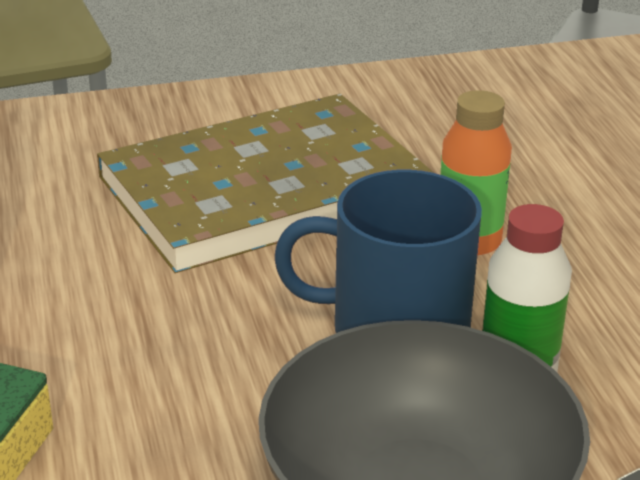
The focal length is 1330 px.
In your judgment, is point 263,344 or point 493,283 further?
point 263,344

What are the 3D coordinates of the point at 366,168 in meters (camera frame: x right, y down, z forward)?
(0.033, -0.050, 0.936)

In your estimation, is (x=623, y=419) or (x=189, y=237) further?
(x=189, y=237)

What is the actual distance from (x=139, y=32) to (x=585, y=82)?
2.308 m

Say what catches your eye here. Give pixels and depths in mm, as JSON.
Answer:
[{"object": "mug", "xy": [393, 268], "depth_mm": 745}]

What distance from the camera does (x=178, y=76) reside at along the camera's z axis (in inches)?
121.18

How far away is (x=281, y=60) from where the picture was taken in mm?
3153

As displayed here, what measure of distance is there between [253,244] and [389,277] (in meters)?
0.160

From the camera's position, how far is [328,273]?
2.837 ft

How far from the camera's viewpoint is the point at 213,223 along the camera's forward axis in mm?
875

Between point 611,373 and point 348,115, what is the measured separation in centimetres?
31.5

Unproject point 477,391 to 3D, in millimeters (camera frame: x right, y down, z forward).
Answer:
(87, 84, 739)

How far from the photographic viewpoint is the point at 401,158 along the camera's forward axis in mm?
948

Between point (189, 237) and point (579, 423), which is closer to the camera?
point (579, 423)

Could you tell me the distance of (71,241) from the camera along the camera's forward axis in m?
0.892

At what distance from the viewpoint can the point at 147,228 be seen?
89.6 cm

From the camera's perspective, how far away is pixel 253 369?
2.569ft

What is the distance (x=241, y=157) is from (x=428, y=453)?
30.8cm
